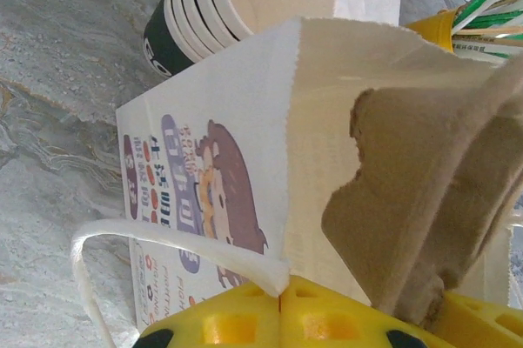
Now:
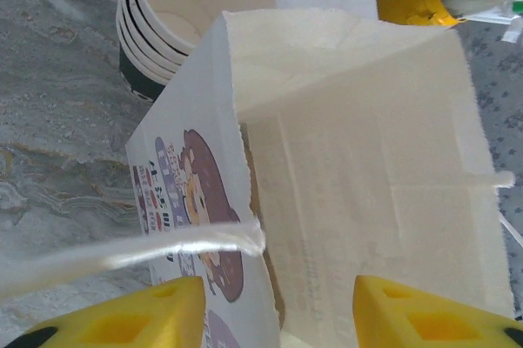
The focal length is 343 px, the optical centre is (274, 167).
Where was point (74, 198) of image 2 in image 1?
[66, 156]
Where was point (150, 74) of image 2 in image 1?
[187, 49]
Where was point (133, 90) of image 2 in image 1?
[154, 59]
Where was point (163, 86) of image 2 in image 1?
[191, 63]
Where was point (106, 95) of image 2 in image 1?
[123, 57]
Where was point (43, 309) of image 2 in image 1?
[7, 265]
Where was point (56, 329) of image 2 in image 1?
on the gripper
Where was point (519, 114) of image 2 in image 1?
hidden
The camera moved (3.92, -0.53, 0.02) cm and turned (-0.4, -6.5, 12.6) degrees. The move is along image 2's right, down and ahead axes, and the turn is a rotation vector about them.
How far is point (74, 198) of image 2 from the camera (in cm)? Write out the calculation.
In image 1: (66, 156)
Lens distortion: small
Corrected for the turn = (66, 156) rotated by (0.4, 6.5, -12.6) degrees = (118, 193)
Parallax in x = 118 - 74 = 44 px
Pixels from centre = 118 - 274 = -156 px
Depth = (focal length * move right - pixels from centre * move ahead) / parallax = (343 * 3.92 - (-156) * 0.02) / 44 = (1344.56 - (-3.12)) / 44 = 1347.68 / 44 = 30.6 cm
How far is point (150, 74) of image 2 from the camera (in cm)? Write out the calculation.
In image 1: (187, 49)
Lens distortion: small
Corrected for the turn = (187, 49) rotated by (0.4, 6.5, -12.6) degrees = (204, 67)
Parallax in x = 204 - 150 = 54 px
Pixels from centre = 204 - 274 = -70 px
Depth = (focal length * move right - pixels from centre * move ahead) / parallax = (343 * 3.92 - (-70) * 0.02) / 54 = (1344.56 - (-1.4)) / 54 = 1345.96 / 54 = 24.9 cm
